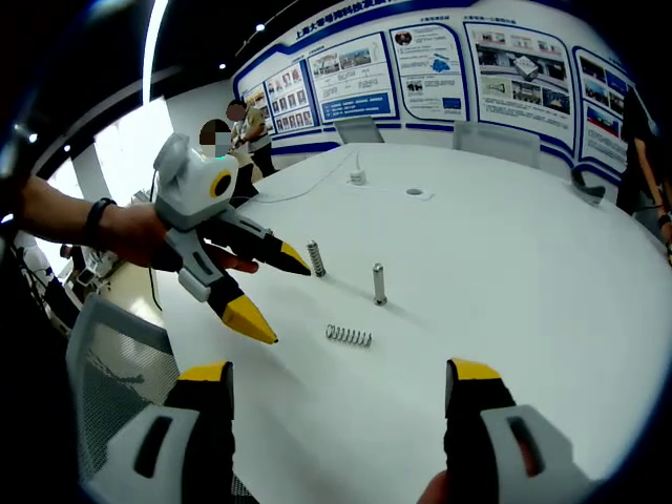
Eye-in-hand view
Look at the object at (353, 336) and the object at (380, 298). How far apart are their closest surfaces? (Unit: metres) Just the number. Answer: 0.044
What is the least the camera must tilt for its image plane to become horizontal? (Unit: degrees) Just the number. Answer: 54
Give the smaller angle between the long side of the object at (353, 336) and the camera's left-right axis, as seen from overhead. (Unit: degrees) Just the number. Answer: 21
